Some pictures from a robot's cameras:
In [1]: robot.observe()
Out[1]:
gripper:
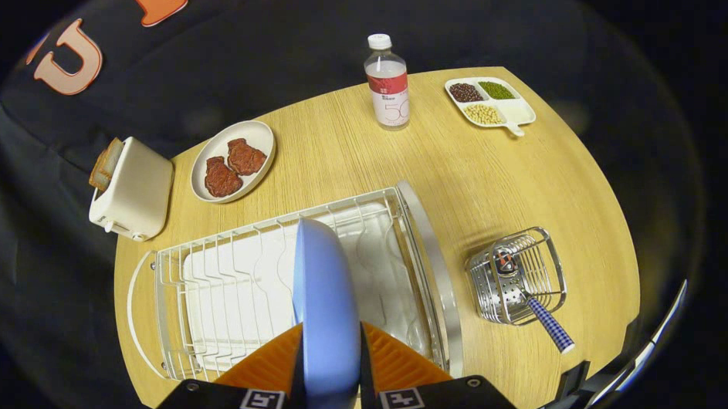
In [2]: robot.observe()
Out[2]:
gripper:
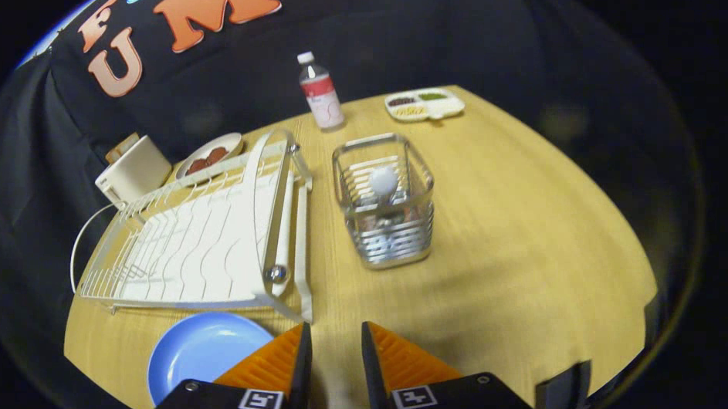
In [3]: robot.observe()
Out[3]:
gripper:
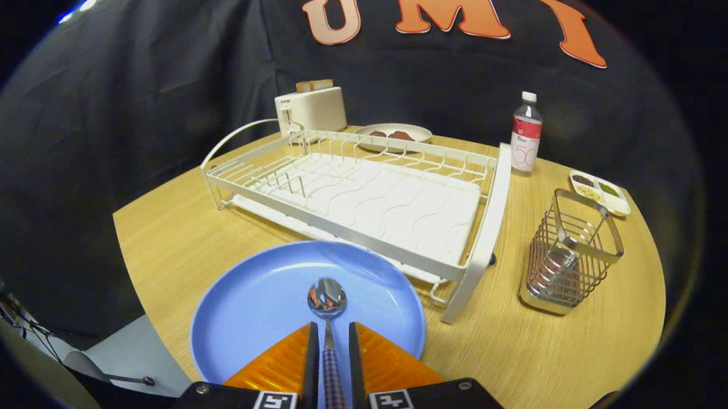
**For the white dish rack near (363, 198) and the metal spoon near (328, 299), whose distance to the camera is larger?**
The white dish rack

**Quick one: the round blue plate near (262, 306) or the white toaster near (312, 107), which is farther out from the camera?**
The white toaster

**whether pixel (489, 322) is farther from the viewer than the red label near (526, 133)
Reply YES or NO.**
NO

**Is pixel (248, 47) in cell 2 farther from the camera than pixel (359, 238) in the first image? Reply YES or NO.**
YES

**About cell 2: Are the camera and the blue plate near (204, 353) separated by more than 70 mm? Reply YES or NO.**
YES

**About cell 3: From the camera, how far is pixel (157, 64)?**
525 mm

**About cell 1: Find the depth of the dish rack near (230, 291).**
310 mm

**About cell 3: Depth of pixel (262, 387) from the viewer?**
67 mm

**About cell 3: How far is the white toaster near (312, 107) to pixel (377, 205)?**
374 mm

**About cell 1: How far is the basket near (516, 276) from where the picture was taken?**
251 mm

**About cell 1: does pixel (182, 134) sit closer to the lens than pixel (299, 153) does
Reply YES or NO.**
NO

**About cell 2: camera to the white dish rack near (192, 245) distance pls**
300 mm

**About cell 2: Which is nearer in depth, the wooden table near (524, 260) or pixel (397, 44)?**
The wooden table near (524, 260)

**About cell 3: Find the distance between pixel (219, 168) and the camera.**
337 mm

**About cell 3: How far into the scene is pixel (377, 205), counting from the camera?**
342 mm

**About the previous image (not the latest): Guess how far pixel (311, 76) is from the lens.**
384 mm

